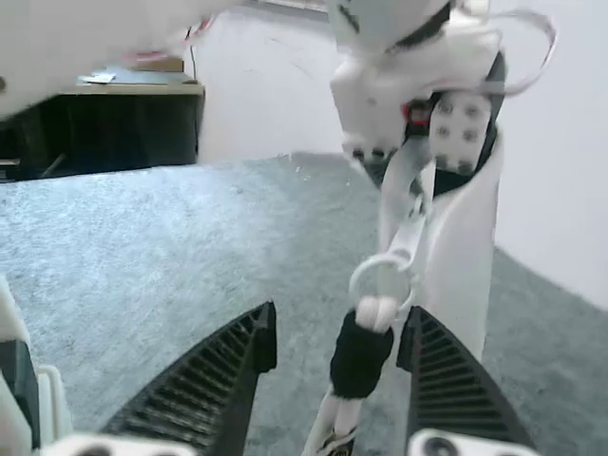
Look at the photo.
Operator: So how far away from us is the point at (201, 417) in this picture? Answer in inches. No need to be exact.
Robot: 3
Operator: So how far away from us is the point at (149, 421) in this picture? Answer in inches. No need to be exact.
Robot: 3
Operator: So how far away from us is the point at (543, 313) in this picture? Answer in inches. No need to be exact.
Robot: 16
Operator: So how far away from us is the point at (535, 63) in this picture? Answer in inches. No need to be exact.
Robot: 19
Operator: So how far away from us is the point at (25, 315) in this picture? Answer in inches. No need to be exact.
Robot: 13
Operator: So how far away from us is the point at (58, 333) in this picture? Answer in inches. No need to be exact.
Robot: 12
